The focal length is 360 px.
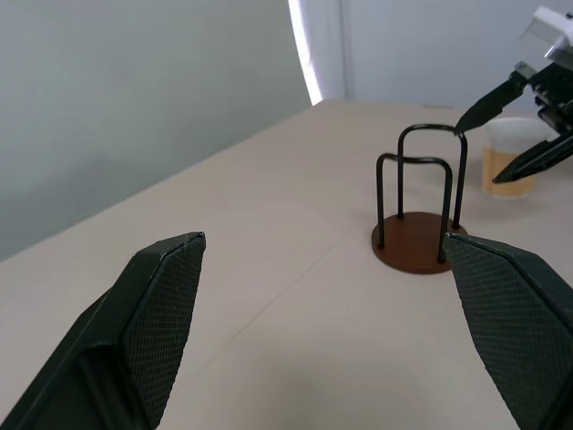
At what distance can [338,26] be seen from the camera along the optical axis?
0.94 meters

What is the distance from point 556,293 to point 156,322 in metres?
0.07

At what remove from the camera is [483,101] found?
347 millimetres

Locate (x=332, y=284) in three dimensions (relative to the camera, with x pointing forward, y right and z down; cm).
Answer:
(32.4, 4.2, 6.3)

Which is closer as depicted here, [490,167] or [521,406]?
[521,406]

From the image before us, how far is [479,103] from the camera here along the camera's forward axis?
1.150 ft

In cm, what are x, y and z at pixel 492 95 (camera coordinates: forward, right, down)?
(34.2, 19.8, -11.5)

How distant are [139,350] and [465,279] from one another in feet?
0.26

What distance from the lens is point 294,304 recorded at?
1.023 ft

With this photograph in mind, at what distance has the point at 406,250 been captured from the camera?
1.113 ft

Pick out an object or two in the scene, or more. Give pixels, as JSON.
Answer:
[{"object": "holder", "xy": [418, 242]}]

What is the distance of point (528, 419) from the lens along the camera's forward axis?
67 mm

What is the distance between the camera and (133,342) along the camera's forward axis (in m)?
0.06

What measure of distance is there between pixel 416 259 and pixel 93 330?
310 millimetres

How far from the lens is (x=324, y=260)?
0.36m

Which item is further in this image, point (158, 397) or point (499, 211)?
point (499, 211)

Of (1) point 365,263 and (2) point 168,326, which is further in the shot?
(1) point 365,263
